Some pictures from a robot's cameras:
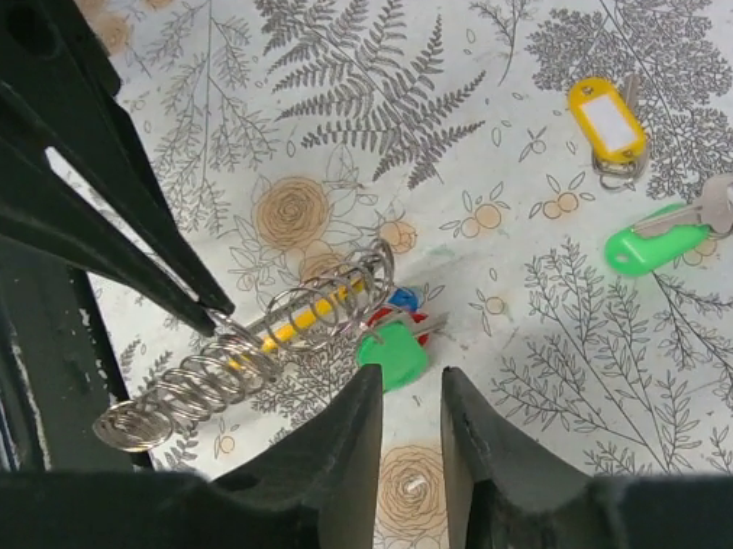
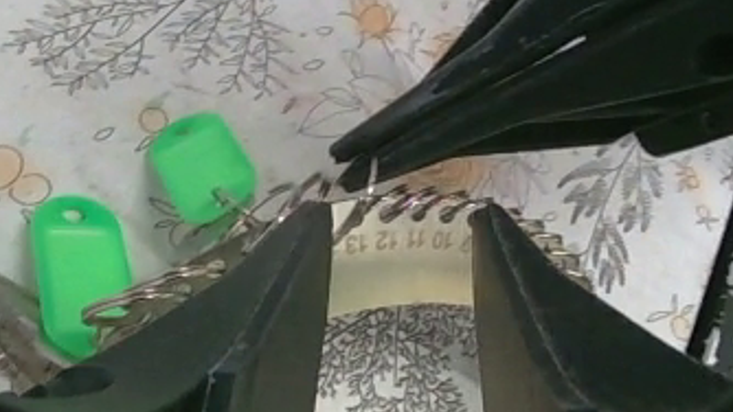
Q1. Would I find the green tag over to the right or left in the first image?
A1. right

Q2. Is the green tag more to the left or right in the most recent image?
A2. left

